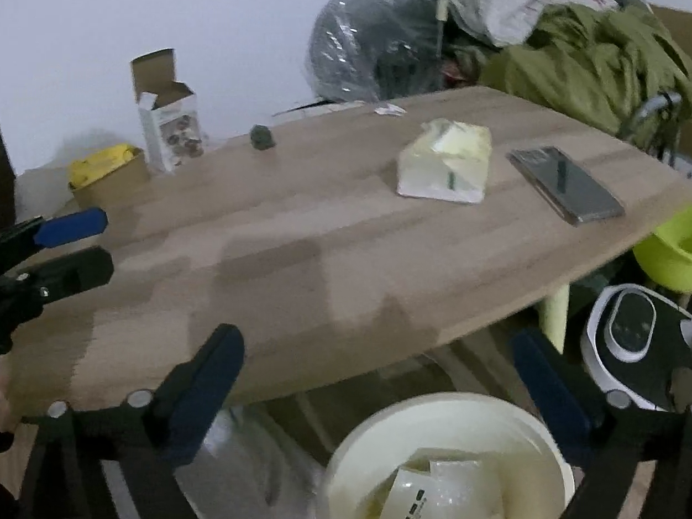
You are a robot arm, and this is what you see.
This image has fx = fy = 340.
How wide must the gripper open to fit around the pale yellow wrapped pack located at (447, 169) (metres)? That'd be about 0.093 metres.
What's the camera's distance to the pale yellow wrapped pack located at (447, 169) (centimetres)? Looks like 32.8 centimetres.
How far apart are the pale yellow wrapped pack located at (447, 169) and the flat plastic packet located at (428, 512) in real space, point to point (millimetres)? 376 millimetres or so.
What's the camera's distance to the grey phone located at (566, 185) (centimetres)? Roughly 33.0 centimetres from the viewpoint.
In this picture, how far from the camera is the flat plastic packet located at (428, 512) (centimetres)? Its depth is about 27.2 centimetres.
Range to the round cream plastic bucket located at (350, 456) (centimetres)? Somewhere near 26.4 centimetres.
